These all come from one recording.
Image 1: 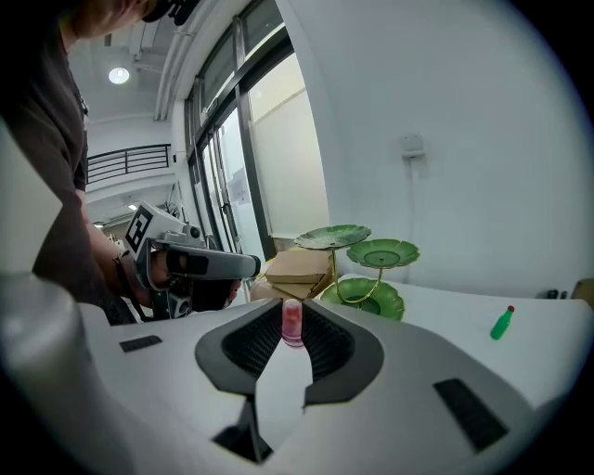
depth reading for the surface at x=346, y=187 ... 0.57 metres
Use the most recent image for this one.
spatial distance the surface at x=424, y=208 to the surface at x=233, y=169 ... 1.97 metres
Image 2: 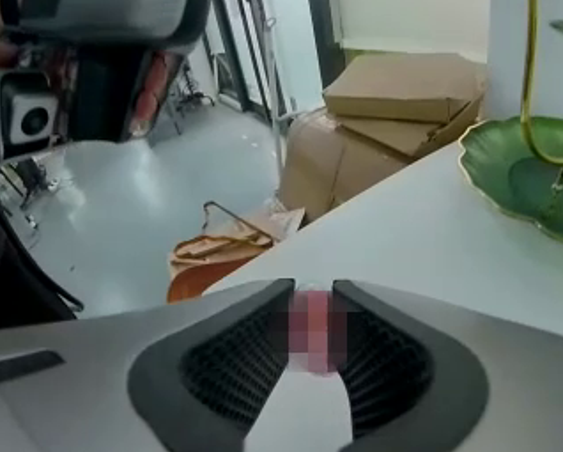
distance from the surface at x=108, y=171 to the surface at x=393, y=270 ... 3.04 metres
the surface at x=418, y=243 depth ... 0.26 metres
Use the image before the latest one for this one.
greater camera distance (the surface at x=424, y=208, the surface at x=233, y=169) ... the surface at x=233, y=169
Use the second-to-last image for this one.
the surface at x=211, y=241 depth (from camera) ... 3.16 metres
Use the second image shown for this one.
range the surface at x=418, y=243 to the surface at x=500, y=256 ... 0.08 metres
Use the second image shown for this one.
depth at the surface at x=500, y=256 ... 0.22 metres
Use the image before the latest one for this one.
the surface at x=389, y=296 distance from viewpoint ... 0.36 metres
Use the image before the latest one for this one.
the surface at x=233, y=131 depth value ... 1.51 metres
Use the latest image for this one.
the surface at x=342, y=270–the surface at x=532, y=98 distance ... 0.51 metres
